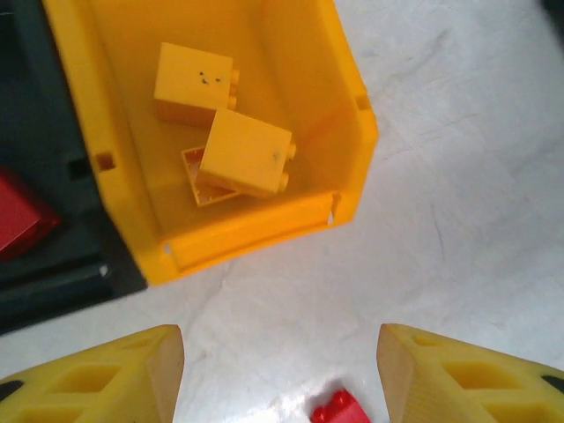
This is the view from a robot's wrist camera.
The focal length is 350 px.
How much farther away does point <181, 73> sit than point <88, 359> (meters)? 0.110
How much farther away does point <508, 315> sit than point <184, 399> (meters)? 0.063
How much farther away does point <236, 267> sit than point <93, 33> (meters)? 0.051
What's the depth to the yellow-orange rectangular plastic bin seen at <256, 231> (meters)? 0.182
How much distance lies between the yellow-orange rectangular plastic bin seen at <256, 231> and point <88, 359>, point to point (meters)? 0.116
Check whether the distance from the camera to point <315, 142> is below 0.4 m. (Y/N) Y.
